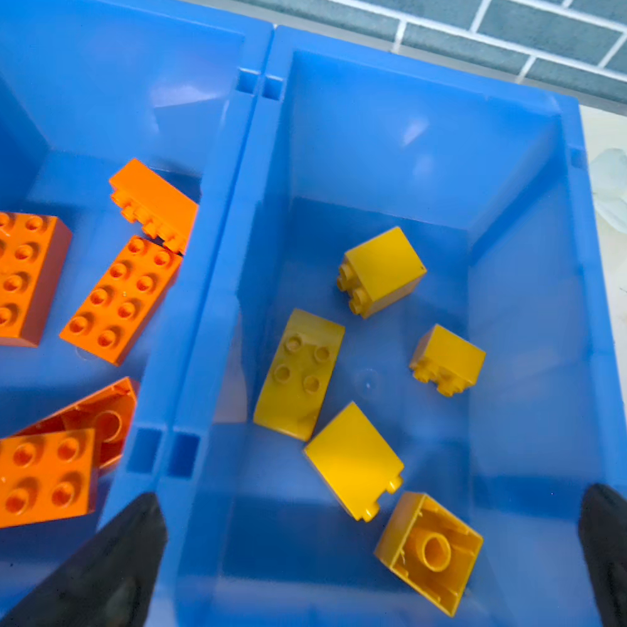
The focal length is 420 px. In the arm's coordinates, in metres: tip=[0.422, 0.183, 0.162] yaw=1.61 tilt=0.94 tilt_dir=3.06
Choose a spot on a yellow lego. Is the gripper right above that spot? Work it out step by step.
Yellow lego: pixel (359, 466)
Spot straight below the gripper: (316, 496)
Offset right in the image ≈ 0.017 m
Offset up in the image ≈ 0.012 m
Image right, in the arm's axes = (cos(yaw), sin(yaw)) = (cos(1.61), sin(1.61)) = (-0.039, 0.999)
Image up, in the arm's axes = (-sin(yaw), cos(yaw)) = (-0.999, -0.039)
Move = offset right × image right + offset up × image up = 0.017 × (-0.039, 0.999) + 0.012 × (-0.999, -0.039) = (-0.013, 0.017) m
New position = tip + move = (0.422, 0.183) + (-0.013, 0.017) = (0.409, 0.200) m
Distance to move = √((-0.013)² + 0.017²) = 0.021 m
Lined up (within 0.02 m)? 0.021 ≥ 0.02, so no
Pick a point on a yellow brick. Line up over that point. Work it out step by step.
Yellow brick: pixel (304, 361)
Spot straight below the gripper: (316, 496)
Offset right in the image ≈ -0.012 m
Offset up in the image ≈ 0.061 m
Image right, in the arm's axes = (cos(yaw), sin(yaw)) = (cos(1.61), sin(1.61)) = (-0.039, 0.999)
Image up, in the arm's axes = (-sin(yaw), cos(yaw)) = (-0.999, -0.039)
Move = offset right × image right + offset up × image up = -0.012 × (-0.039, 0.999) + 0.061 × (-0.999, -0.039) = (-0.060, -0.014) m
New position = tip + move = (0.422, 0.183) + (-0.060, -0.014) = (0.362, 0.169) m
Distance to move = √((-0.060)² + (-0.014)²) = 0.062 m
Lined up before the move (within 0.02 m)? 0.062 ≥ 0.02, so no
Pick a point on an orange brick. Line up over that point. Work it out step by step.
Orange brick: pixel (7, 293)
Spot straight below the gripper: (316, 496)
Offset right in the image ≈ -0.161 m
Offset up in the image ≈ 0.081 m
Image right, in the arm's axes = (cos(yaw), sin(yaw)) = (cos(1.61), sin(1.61)) = (-0.039, 0.999)
Image up, in the arm's axes = (-sin(yaw), cos(yaw)) = (-0.999, -0.039)
Move = offset right × image right + offset up × image up = -0.161 × (-0.039, 0.999) + 0.081 × (-0.999, -0.039) = (-0.075, -0.164) m
New position = tip + move = (0.422, 0.183) + (-0.075, -0.164) = (0.347, 0.019) m
Distance to move = √((-0.075)² + (-0.164)²) = 0.180 m
Lined up before the move (within 0.02 m)? 0.180 ≥ 0.02, so no
